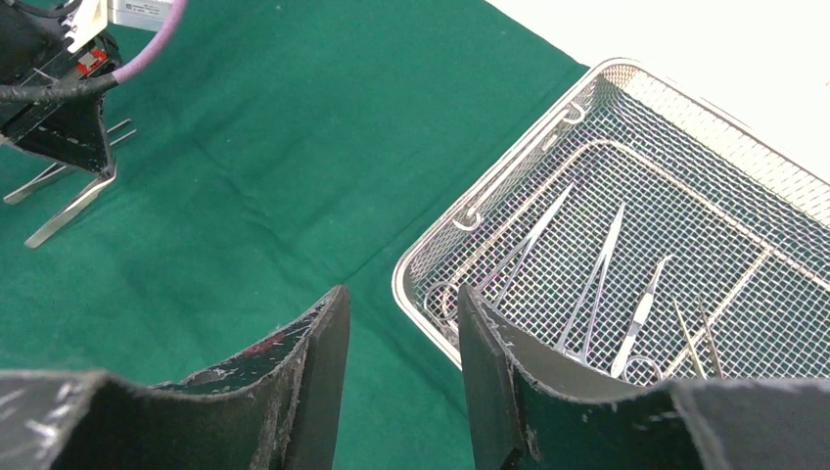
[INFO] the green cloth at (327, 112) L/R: left
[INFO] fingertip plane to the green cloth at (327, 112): 27cm
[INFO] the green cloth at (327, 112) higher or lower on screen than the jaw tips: higher
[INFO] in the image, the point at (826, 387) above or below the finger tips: below
